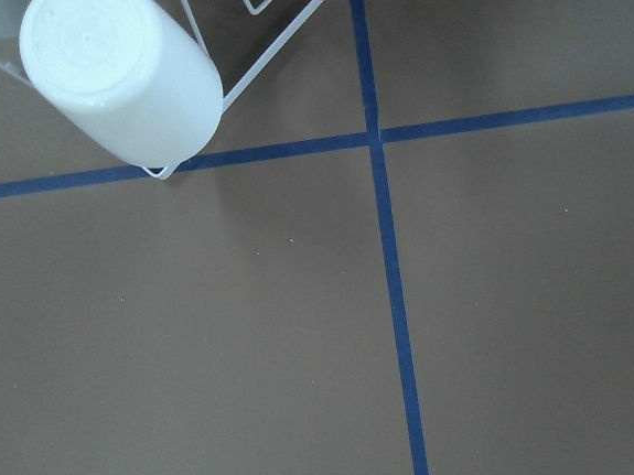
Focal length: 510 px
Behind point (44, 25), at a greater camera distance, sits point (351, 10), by 16.6 cm.
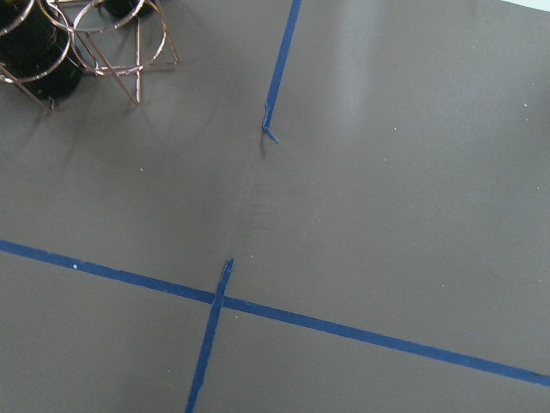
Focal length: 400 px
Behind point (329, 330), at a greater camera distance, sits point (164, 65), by 5.6 cm.
